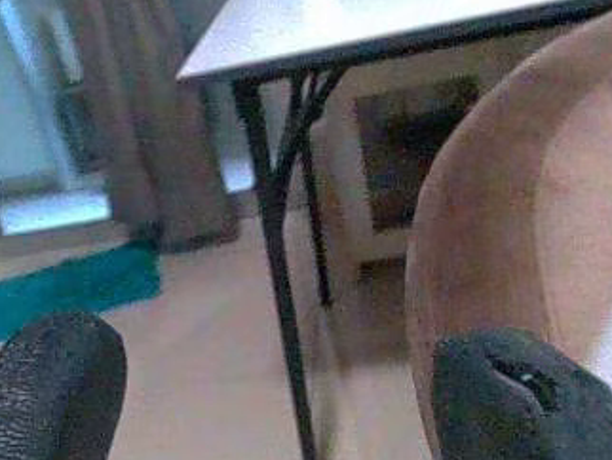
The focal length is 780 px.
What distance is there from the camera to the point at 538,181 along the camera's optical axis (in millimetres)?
575

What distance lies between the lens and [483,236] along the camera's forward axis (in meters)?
0.554

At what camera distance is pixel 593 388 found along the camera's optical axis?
7.8 centimetres

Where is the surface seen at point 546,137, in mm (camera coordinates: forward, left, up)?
(607, -176, 66)

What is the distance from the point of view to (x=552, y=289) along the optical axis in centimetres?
51.9

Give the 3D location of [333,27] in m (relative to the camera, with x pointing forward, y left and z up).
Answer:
(0.900, -0.028, 0.224)

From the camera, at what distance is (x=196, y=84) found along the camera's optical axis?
0.863 metres

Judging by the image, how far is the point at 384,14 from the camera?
900 millimetres

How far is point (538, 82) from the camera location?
663 millimetres

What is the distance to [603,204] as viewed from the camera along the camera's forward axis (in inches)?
22.55

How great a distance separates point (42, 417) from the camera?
0.228 ft
